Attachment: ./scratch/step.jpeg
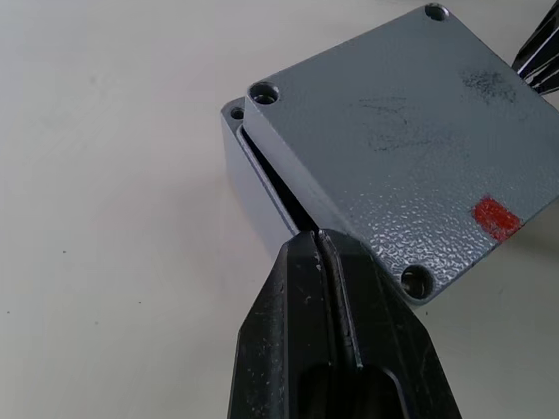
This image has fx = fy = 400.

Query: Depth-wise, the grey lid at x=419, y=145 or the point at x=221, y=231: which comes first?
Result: grey lid at x=419, y=145
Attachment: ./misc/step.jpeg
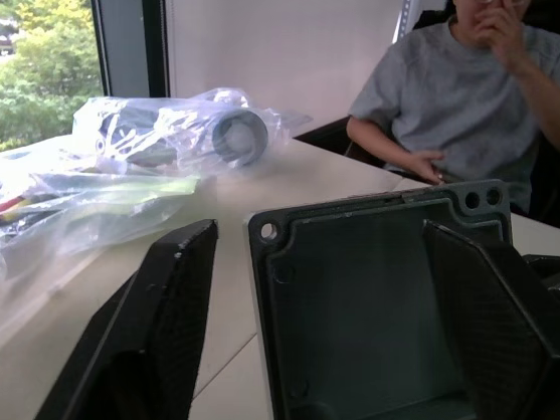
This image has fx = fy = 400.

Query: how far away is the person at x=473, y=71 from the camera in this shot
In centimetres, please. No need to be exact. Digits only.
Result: 85
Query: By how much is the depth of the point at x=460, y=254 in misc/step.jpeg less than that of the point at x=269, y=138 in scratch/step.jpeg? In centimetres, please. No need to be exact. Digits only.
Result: 2
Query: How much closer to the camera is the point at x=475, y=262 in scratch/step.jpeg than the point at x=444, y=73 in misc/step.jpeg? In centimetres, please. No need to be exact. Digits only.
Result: 77
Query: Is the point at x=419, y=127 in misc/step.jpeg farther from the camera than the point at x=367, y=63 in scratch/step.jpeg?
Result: yes
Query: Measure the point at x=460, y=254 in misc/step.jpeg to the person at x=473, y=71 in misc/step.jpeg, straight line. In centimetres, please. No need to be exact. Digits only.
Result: 92
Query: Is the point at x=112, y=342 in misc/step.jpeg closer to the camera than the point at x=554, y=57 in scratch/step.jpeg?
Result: yes
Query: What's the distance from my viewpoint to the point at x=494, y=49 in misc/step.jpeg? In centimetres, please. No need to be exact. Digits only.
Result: 81
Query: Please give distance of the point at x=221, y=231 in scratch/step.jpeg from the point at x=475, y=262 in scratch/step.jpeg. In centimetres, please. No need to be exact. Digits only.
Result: 9
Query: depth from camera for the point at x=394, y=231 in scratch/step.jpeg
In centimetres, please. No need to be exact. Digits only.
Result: 9
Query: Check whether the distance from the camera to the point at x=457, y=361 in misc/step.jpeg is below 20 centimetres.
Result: yes
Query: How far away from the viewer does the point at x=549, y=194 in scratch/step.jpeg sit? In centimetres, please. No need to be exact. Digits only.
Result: 11
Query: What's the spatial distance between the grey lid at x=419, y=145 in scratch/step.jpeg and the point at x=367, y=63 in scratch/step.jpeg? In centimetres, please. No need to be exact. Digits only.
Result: 3
